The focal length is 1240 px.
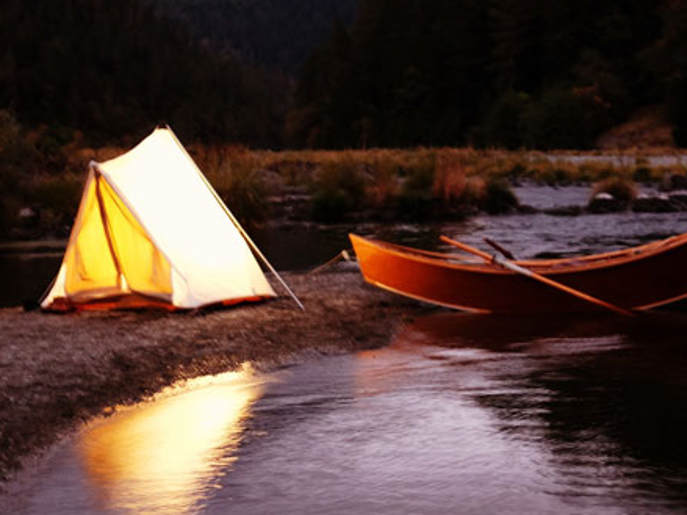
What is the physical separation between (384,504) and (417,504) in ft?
0.73

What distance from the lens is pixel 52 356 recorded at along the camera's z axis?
12665 mm

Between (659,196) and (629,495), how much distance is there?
33012mm

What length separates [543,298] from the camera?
16.8 metres

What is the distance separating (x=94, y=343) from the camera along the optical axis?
44.3ft

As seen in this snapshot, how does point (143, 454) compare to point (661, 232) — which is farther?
point (661, 232)

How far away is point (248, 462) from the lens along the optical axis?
31.5ft

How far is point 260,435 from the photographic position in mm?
10425

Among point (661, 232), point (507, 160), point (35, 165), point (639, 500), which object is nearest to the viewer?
point (639, 500)

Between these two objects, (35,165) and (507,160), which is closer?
(35,165)

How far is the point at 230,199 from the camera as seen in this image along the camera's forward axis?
106ft

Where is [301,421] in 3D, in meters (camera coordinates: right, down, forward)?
(-0.36, 1.44, 10.92)

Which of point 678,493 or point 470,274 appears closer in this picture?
point 678,493

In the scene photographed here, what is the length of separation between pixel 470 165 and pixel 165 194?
43331 millimetres

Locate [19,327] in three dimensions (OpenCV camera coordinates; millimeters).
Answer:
(-3619, 799, 14474)

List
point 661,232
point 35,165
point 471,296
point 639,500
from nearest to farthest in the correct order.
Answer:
point 639,500 → point 471,296 → point 661,232 → point 35,165

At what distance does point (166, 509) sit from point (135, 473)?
94 cm

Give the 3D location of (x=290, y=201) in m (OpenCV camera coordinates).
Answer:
(-1.69, -1.81, 40.58)

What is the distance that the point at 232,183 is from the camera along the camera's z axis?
3246cm

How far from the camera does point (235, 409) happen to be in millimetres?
11468

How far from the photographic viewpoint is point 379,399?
11779 millimetres

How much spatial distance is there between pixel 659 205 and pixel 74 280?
25170mm

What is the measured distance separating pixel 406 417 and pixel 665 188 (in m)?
35.6
